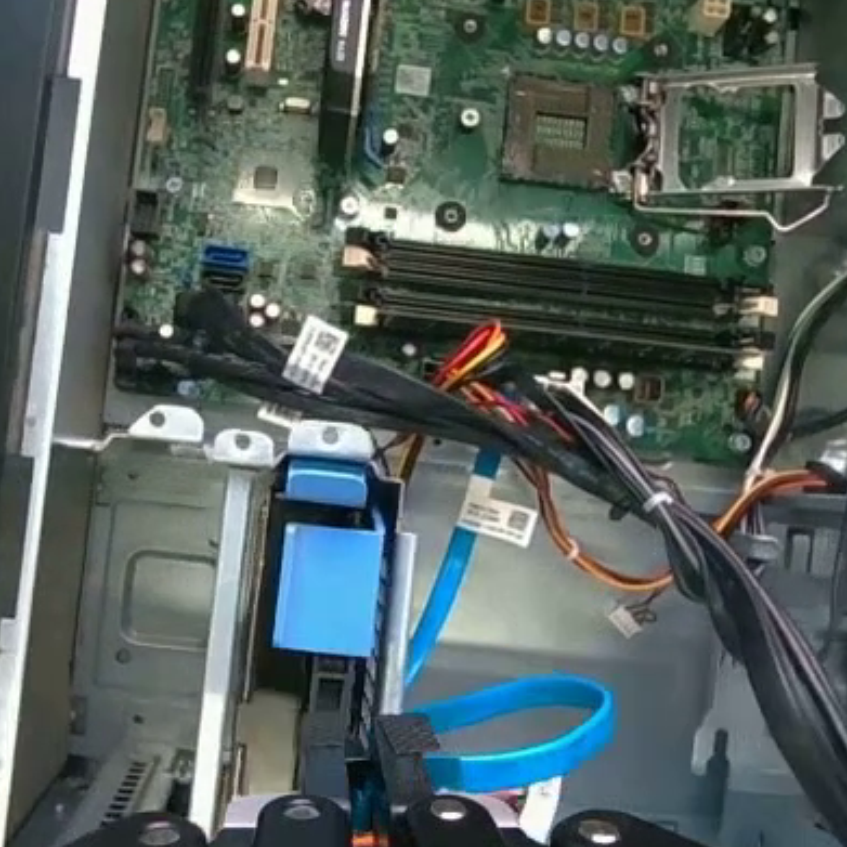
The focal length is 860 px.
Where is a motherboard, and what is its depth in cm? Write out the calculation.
Position in the image: (546, 109)
Edges: (148, 99), (781, 183)
Span in the image = √((781 - 148)² + (183 - 99)²) = 639 px
Physical span ≈ 23.6 cm
Depth = focal length · physical span / span in the image = 860 · 23.6 / 639 = 31.8 cm
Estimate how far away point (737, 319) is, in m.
0.32
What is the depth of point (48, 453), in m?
0.17
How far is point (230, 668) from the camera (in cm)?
18.2
